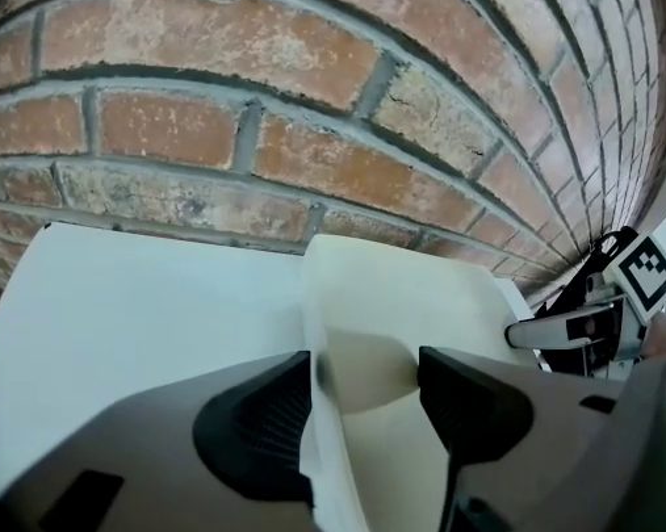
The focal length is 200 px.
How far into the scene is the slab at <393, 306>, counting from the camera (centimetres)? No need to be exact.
10 cm
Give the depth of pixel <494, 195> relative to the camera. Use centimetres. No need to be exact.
17 cm
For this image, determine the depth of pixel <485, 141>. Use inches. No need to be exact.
5 in
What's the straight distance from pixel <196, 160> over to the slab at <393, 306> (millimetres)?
158 mm
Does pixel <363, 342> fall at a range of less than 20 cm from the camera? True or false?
true
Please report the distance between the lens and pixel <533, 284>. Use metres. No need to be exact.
0.51 m
